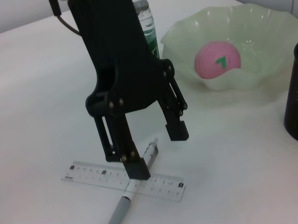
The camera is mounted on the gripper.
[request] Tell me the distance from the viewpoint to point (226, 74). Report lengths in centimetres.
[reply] ~38.7 cm
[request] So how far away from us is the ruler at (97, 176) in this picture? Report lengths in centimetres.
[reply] ~36.6 cm
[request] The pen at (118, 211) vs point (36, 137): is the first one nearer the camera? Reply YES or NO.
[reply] YES
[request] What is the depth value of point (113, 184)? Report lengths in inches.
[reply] ~13.9 in
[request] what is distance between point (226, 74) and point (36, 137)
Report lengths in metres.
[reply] ~0.284 m
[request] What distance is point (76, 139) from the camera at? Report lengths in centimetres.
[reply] ~42.7 cm
